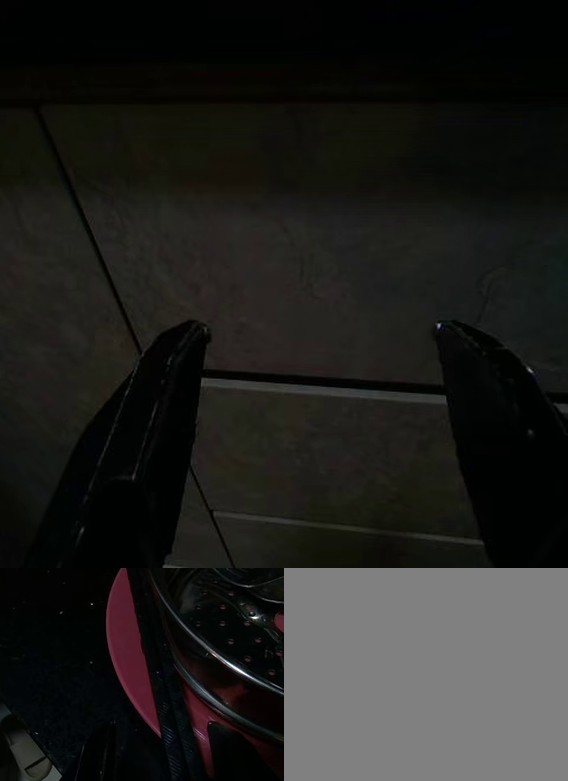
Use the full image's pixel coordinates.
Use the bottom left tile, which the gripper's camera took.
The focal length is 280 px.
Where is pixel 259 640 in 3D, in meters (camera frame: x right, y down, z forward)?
(0.060, -0.018, 0.147)

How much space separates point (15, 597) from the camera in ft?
0.578

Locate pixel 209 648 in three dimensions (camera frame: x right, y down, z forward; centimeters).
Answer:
(2.2, -0.9, 9.5)

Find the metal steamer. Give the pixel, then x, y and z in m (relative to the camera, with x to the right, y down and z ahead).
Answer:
(265,630), at (0.064, -0.023, 0.149)

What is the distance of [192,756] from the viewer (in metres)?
0.091

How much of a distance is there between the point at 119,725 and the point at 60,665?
0.152 feet

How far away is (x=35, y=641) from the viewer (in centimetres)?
15.6

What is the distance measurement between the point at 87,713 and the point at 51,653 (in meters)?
0.042

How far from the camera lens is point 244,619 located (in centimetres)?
15.3

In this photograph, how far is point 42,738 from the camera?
125mm

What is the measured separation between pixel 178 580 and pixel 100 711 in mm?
80

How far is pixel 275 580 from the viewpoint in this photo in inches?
6.02

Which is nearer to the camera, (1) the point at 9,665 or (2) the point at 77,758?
(2) the point at 77,758

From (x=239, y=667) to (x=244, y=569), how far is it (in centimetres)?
9.0

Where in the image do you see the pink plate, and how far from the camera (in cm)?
(126, 644), 13.8 cm

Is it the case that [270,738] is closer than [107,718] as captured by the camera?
Yes

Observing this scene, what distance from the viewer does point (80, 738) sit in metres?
0.124

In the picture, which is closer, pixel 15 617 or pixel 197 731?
pixel 197 731

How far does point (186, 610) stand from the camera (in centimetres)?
15.4
